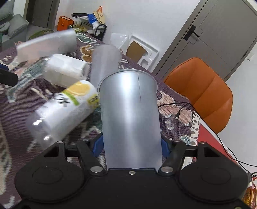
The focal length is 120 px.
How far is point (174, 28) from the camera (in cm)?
120.1
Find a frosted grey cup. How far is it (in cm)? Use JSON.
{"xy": [130, 115], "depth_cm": 10.7}
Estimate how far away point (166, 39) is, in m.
1.328
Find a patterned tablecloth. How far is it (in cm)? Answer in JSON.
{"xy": [173, 123], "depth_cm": 31.7}
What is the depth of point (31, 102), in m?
0.180
